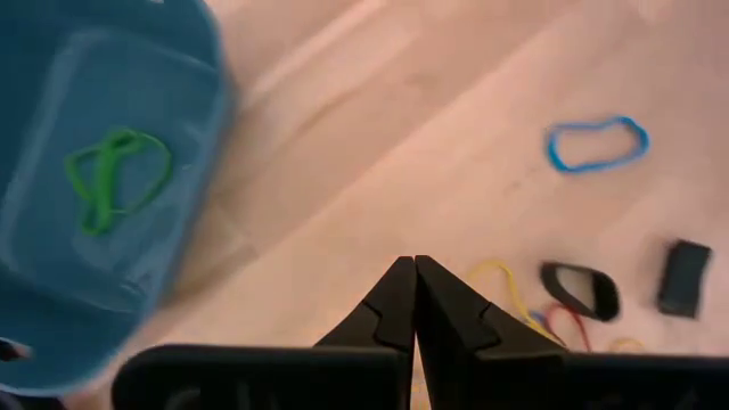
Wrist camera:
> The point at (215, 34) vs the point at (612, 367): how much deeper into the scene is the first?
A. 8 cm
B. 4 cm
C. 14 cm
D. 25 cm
C.
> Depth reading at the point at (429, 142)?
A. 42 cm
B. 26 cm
B.
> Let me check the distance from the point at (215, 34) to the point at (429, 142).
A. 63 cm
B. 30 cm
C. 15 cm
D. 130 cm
C.
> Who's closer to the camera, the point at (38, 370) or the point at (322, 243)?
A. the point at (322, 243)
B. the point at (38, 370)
B.
